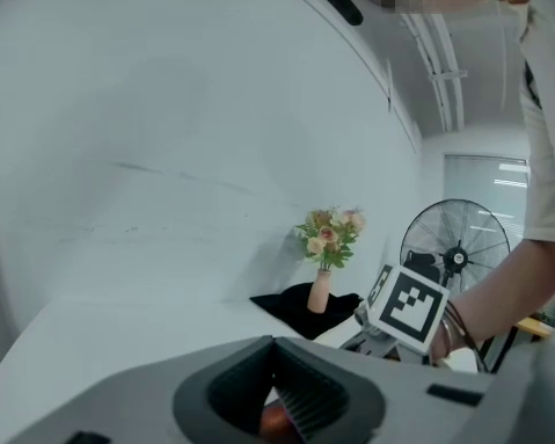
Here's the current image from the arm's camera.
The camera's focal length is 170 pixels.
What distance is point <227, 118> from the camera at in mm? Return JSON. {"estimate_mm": 422}
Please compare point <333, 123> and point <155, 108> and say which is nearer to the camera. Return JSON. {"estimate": "point <155, 108>"}
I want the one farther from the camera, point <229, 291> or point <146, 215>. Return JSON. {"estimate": "point <229, 291>"}
